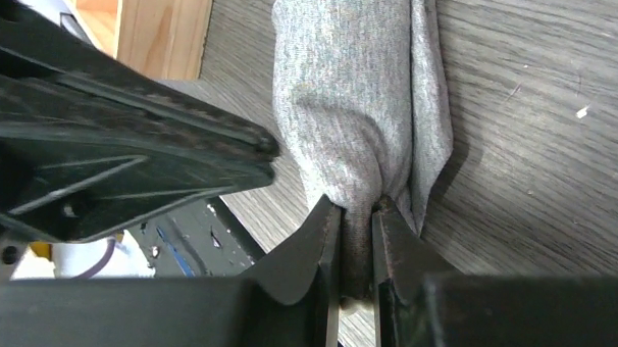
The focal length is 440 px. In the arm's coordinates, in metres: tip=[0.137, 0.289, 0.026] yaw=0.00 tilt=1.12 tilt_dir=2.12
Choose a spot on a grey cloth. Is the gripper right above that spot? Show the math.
Grey cloth: at (359, 77)
Going straight down, the gripper lands at: (393, 200)
Offset right in the picture: about 0.014 m, ignoring height (the point only appears left of the landing spot because of the viewpoint)
Offset up in the picture: about 0.040 m
Picture right, in the arm's axes = (cos(yaw), sin(yaw)) = (cos(0.00), sin(0.00)) = (1.000, 0.000)
Picture up, in the arm's axes = (-sin(yaw), cos(yaw)) = (0.000, 1.000)
Move = offset right * picture right + offset up * picture up = 0.014 * (1.000, 0.000) + 0.040 * (0.000, 1.000) = (0.014, 0.040) m
Goal = tip + move = (0.137, 0.289) + (0.014, 0.040) = (0.151, 0.329) m
Distance to move = sqrt(0.014^2 + 0.040^2) = 0.042 m
Lined up (within 0.02 m)? 0.042 >= 0.02, so no
